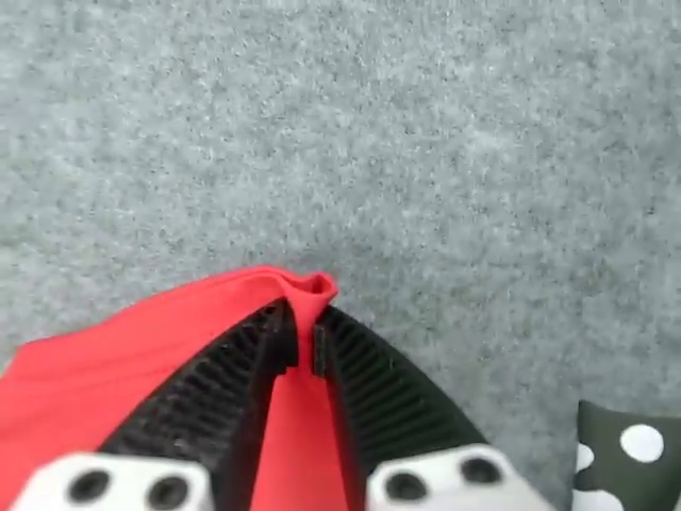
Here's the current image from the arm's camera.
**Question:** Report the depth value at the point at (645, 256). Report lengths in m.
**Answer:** Somewhere near 0.154 metres.

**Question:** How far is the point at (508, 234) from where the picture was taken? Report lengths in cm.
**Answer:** 15.5 centimetres.

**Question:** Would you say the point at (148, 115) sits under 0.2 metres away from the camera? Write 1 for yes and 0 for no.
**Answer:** 1

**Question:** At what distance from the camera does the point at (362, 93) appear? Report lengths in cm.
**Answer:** 16.2 centimetres.

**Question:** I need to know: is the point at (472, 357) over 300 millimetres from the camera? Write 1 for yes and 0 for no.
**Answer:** 0

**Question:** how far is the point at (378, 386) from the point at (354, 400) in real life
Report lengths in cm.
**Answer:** My estimate is 0.6 centimetres.

